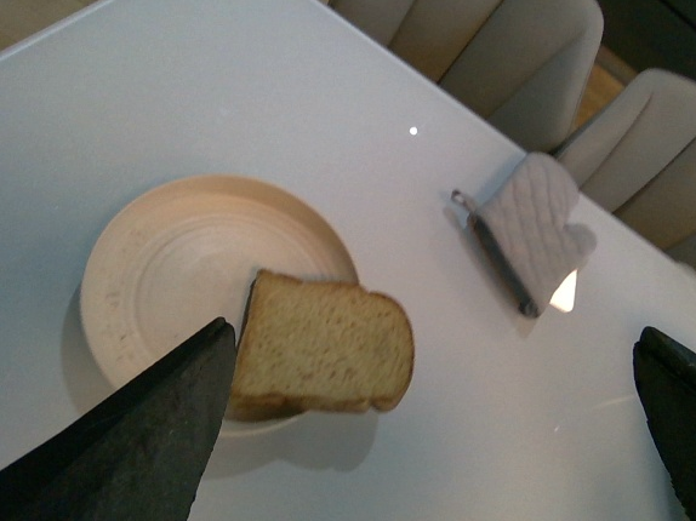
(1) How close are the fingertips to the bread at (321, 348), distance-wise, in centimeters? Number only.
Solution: 29.2
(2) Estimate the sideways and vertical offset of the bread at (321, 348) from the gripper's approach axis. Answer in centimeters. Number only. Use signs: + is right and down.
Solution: (-6.0, 19.6)
